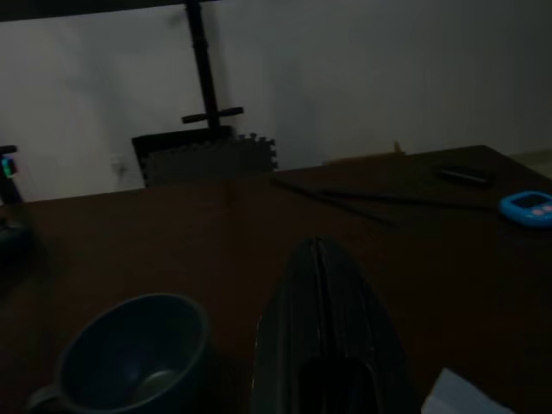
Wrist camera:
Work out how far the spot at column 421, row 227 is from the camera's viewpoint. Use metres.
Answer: Roughly 0.420 metres.
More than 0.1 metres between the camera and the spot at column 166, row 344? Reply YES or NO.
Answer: YES
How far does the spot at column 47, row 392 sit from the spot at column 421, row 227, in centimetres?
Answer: It's about 38.2 centimetres.
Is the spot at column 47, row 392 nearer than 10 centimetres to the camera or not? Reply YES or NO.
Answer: NO
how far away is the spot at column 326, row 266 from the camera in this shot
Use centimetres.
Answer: Approximately 8.7 centimetres.
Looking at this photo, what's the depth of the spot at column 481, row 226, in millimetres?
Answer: I'd estimate 408 millimetres.
